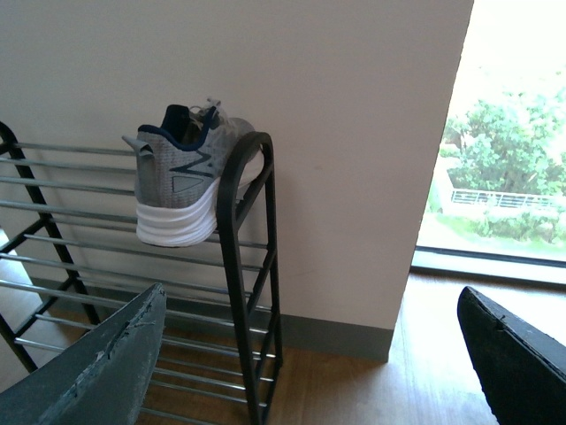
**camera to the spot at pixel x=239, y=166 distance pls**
About 369 millimeters.

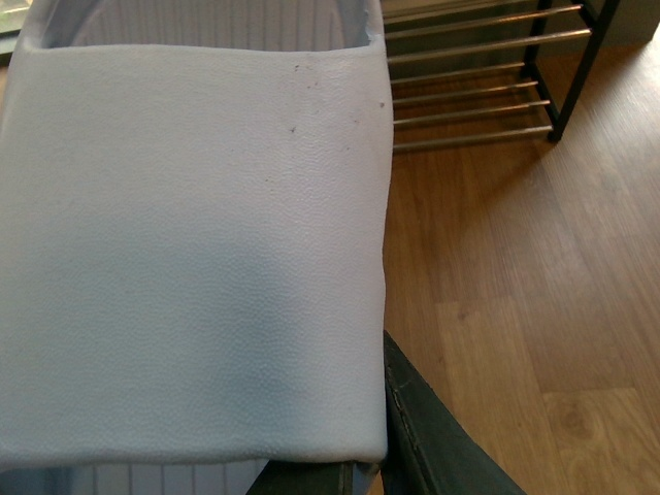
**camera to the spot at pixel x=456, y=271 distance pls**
About 559 millimeters.

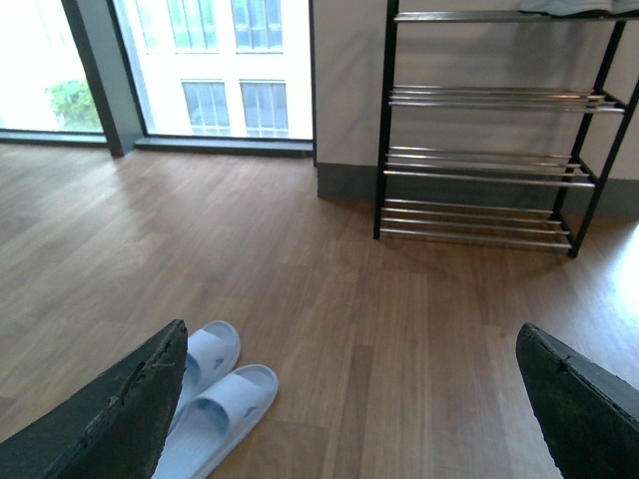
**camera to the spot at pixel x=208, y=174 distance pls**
About 1495 millimeters.

